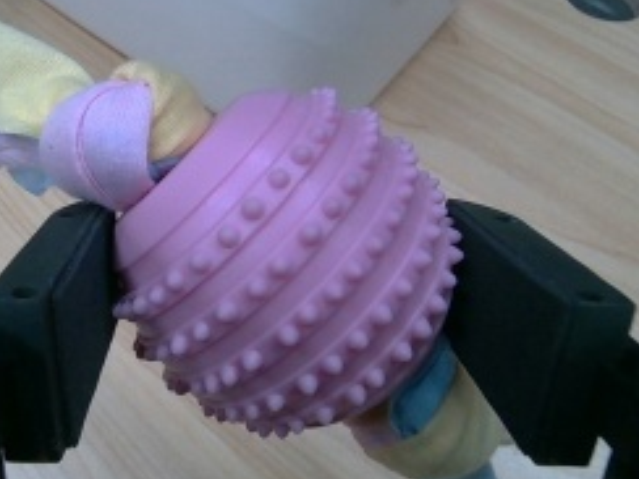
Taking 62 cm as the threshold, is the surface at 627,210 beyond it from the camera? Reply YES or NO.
NO
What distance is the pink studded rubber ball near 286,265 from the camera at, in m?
Roughly 0.076 m
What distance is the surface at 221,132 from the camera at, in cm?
Roughly 8.4 cm
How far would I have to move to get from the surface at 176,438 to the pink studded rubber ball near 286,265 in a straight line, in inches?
Roughly 6.9 in
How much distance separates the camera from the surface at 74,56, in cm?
Roughly 30.3 cm
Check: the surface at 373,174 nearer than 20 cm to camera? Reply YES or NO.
YES
